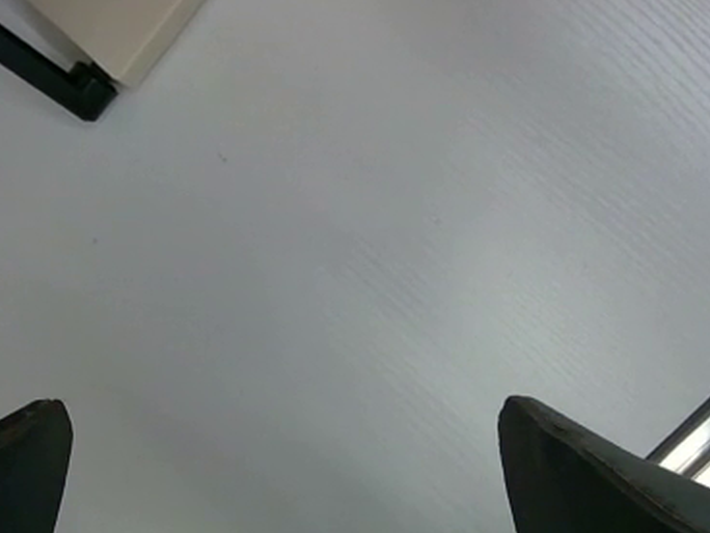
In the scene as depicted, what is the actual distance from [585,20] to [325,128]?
13.7cm

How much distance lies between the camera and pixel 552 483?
0.121 metres

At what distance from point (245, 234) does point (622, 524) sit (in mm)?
327

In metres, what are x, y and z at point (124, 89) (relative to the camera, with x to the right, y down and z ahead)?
(-0.124, -0.095, 0.402)

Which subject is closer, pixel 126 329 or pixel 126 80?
pixel 126 80

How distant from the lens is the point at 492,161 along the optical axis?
1.301ft

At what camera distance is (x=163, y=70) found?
15.77 inches

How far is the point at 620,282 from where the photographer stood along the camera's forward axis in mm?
398

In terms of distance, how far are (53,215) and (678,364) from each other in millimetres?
343

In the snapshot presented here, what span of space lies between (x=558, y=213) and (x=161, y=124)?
21.3 cm

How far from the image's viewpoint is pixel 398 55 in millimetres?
394

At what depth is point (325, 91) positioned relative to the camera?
0.398 meters

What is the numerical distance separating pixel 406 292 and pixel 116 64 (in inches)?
7.43

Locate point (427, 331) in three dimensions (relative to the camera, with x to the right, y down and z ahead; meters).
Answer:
(0.038, 0.035, 0.406)

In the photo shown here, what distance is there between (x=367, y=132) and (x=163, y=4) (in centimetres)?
12.0

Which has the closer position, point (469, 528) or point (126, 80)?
point (126, 80)

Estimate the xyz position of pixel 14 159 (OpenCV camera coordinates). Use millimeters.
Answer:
(-190, -60, 409)

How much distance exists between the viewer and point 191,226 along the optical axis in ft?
1.337

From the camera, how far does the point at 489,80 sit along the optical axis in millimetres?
393

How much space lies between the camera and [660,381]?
0.402 meters

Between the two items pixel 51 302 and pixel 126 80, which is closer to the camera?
pixel 126 80
